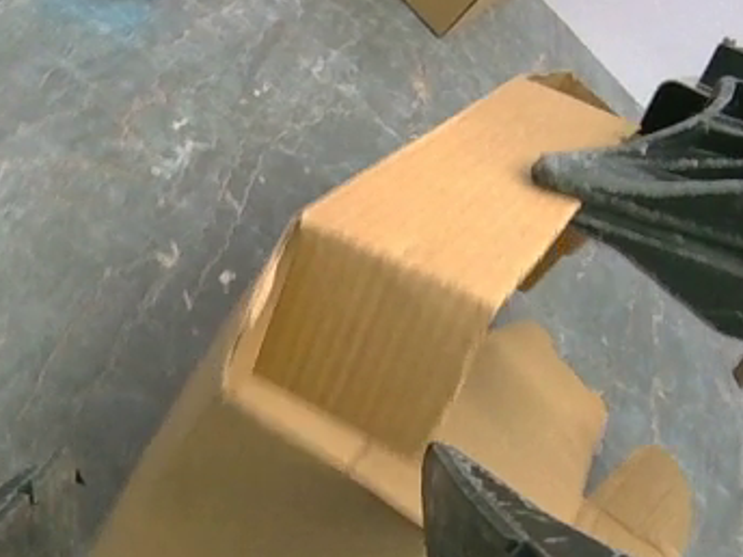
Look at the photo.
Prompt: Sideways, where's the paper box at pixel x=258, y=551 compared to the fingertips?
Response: 0.2 cm to the right

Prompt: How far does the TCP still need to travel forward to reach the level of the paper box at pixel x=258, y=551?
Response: ~0.7 cm

